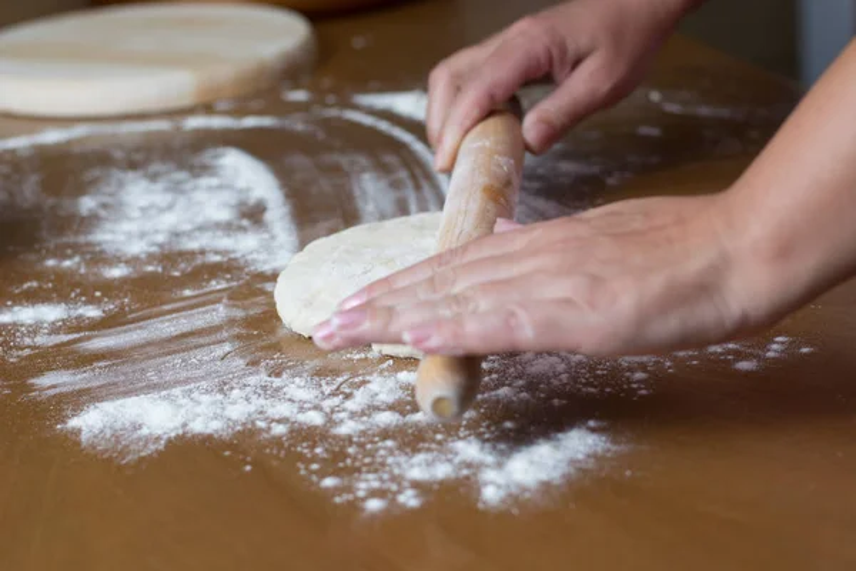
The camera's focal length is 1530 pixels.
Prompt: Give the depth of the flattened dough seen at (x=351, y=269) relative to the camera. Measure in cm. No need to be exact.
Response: 66 cm

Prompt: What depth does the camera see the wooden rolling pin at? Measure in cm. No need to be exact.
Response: 61 cm

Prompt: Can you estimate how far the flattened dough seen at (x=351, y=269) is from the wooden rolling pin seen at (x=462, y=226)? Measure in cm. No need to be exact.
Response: 7 cm

